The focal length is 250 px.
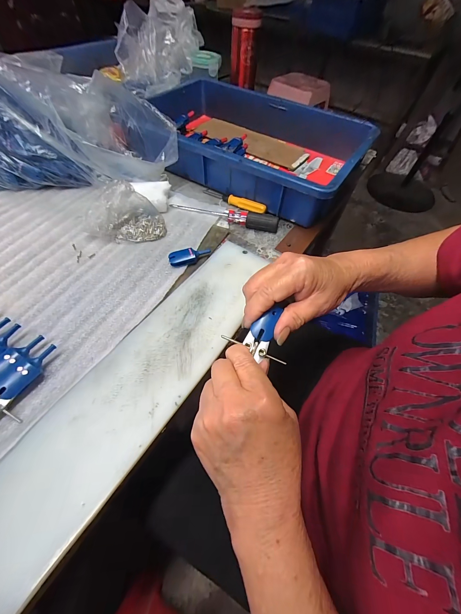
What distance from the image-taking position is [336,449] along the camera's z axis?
226mm

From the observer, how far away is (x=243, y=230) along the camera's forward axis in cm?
39.3

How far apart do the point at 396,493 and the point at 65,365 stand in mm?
291

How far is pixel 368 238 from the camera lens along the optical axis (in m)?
1.521

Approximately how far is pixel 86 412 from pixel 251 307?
176 mm

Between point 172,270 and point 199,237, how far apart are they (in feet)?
0.248

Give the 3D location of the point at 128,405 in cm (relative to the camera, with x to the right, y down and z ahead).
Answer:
(-9.4, 9.1, 22.7)

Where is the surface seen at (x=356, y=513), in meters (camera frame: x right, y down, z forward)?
(0.085, 0.138, 0.166)

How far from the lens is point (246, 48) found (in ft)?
1.708

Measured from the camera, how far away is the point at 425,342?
19.0cm

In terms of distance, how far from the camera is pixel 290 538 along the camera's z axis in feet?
0.468

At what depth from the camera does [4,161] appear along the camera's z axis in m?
0.380

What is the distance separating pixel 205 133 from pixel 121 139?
0.194m

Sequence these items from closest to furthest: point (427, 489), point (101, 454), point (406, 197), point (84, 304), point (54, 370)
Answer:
1. point (427, 489)
2. point (101, 454)
3. point (54, 370)
4. point (84, 304)
5. point (406, 197)

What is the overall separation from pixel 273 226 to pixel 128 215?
0.217m

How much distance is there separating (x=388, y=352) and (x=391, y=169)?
237.4cm

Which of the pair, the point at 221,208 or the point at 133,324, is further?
the point at 221,208

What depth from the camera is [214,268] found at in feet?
1.089

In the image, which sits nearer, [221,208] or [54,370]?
[54,370]

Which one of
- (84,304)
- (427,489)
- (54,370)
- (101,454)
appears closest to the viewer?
(427,489)

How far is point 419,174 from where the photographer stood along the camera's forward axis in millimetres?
1891

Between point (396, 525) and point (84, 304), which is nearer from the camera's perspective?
point (396, 525)

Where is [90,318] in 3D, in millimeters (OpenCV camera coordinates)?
(-162, 13, 285)
